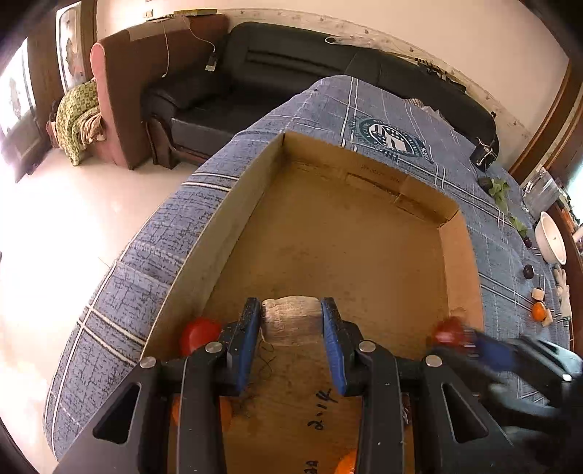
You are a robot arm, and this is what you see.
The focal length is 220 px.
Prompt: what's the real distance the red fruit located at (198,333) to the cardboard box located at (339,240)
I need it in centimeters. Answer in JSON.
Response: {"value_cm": 12.4}

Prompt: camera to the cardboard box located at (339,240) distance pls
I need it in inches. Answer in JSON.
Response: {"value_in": 6.9}

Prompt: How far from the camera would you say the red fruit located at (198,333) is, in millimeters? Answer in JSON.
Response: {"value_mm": 100}

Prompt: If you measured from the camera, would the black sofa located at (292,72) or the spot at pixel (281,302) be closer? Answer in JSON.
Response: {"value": "spot at pixel (281,302)"}

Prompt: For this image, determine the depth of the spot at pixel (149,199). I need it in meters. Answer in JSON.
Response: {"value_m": 1.070}

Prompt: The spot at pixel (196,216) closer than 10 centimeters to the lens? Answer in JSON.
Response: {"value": false}

